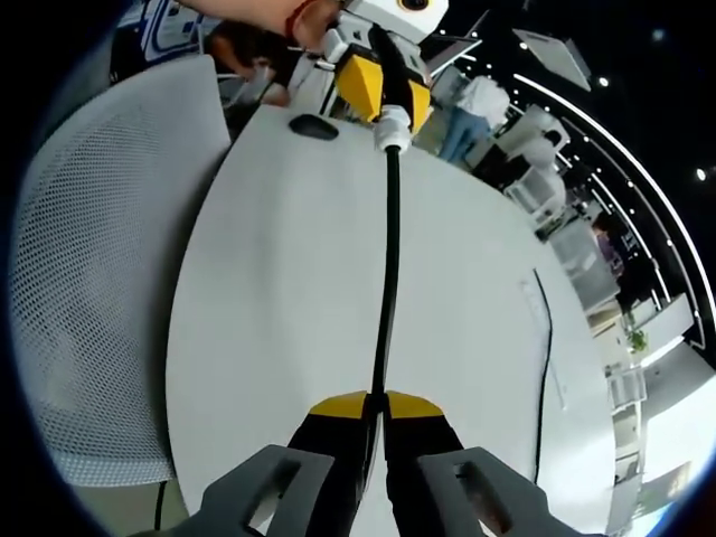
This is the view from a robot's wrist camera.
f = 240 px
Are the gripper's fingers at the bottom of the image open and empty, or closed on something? They are closed on a black cable.
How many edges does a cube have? A cube has twelve edges.
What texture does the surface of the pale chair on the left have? It has a fine mesh texture with many small holes.
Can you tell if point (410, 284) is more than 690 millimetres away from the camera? No.
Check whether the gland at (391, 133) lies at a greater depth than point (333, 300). No.
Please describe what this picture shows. A wide-angle view shows a gripper with black and yellow fingertips holding one end of a black cable above a white table, while another device with yellow tips holds the other end, with a mesh-backed chair and a busy indoor space around the table.
